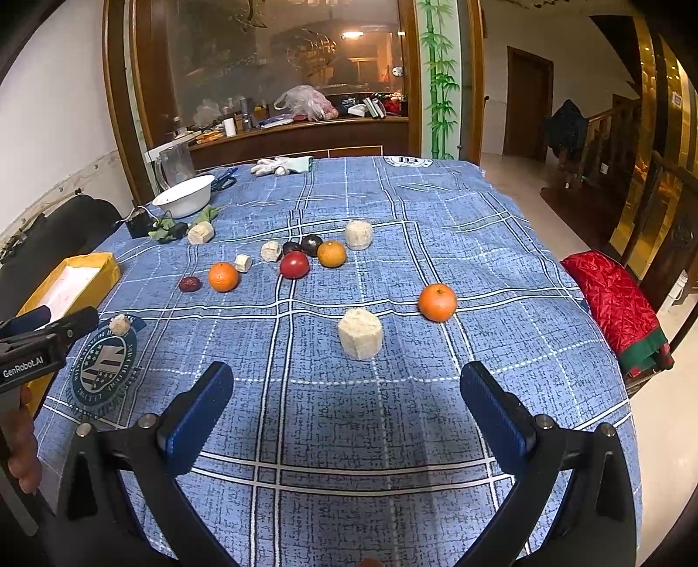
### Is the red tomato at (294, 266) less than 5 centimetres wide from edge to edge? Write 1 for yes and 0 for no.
1

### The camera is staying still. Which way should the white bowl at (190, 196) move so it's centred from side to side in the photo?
Right

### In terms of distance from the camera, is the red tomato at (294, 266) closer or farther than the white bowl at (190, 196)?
Closer

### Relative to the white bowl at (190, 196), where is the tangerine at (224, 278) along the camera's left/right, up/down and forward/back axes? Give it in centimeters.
17 centimetres to the right, 17 centimetres down, 17 centimetres back

